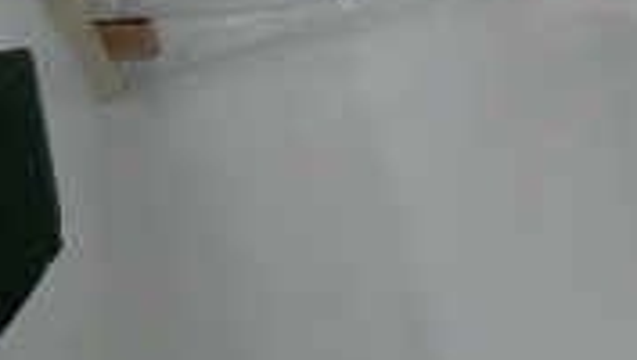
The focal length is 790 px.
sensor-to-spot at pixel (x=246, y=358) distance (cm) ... 29.1
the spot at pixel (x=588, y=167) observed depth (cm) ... 28.9
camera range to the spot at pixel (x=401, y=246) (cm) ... 29.1
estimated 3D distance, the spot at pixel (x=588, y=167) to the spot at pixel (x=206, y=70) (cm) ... 14.9
